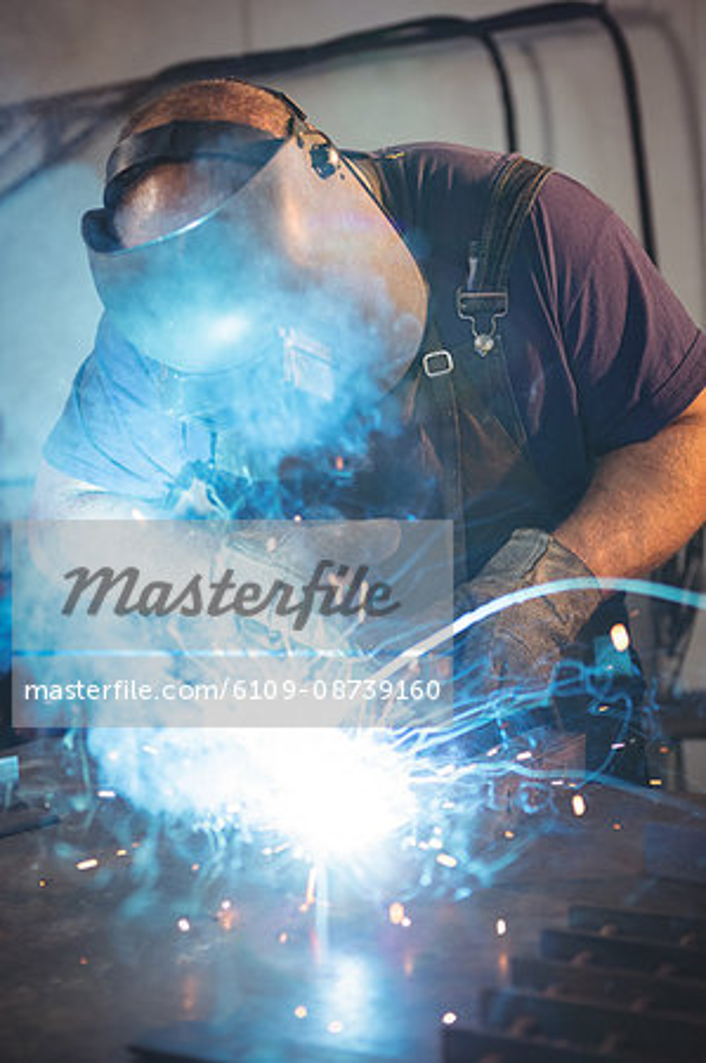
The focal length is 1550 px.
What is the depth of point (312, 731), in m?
1.349
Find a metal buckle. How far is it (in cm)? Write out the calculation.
Pixel: (482, 310)
Edges: (478, 291), (487, 353)
Apparent size = sqrt((487 - 478)^2 + (353 - 291)^2) = 63 px
Real size: about 5.8 cm
Depth = focal length * real size / apparent size = 1550 * 5.8 / 63 = 142.7 cm
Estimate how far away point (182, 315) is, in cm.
121.1
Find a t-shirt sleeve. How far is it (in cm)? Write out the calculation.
Pixel: (116, 426)
Edges: (102, 322), (135, 497)
Apparent size = sqrt((135 - 102)^2 + (497 - 322)^2) = 178 px
Real size: about 17.5 cm
Depth = focal length * real size / apparent size = 1550 * 17.5 / 178 = 152.4 cm
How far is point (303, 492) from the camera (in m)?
1.386
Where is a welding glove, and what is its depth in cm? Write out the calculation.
Pixel: (523, 624)
Edges: (473, 698), (560, 544)
Apparent size = sqrt((560 - 473)^2 + (698 - 544)^2) = 177 px
Real size: about 15.4 cm
Depth = focal length * real size / apparent size = 1550 * 15.4 / 177 = 134.9 cm
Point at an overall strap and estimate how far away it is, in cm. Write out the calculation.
Pixel: (499, 249)
Edges: (478, 353), (523, 159)
Apparent size = sqrt((523 - 478)^2 + (353 - 159)^2) = 199 px
Real size: about 18.4 cm
Depth = focal length * real size / apparent size = 1550 * 18.4 / 199 = 143.3 cm
